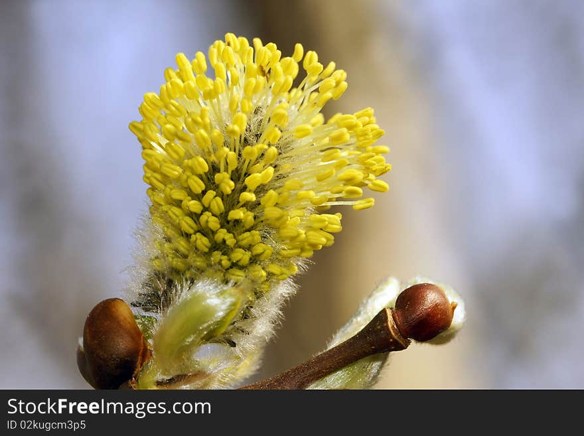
How much distance separates the camera from the brown bud scale at <111, 346>? Measure in mm.
Answer: About 82 mm
At what distance from the camera does the flower cluster appear? Measure in mm.
Answer: About 91 mm
distance camera the brown twig at <375, 335>
Measure in mm.
Answer: About 84 mm
Please report the distance between the lens and point <162, 219>. Measure in mm.
Answer: About 93 mm
Distance of point <256, 60> from the lens? Measure in mm.
Answer: About 94 mm
camera to point <386, 326> distance pls
Measure in mm.
Answer: About 84 mm
